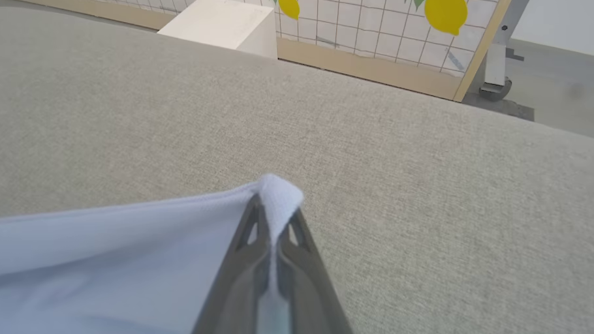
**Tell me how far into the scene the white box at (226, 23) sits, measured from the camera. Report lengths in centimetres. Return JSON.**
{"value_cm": 76.7}

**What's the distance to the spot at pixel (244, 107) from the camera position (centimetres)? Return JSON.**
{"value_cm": 25.9}

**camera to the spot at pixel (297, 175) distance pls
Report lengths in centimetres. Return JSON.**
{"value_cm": 21.4}

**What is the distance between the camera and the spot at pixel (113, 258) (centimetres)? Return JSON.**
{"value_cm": 15.3}

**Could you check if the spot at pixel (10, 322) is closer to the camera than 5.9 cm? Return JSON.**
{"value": false}

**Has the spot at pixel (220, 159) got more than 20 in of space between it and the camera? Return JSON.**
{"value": false}

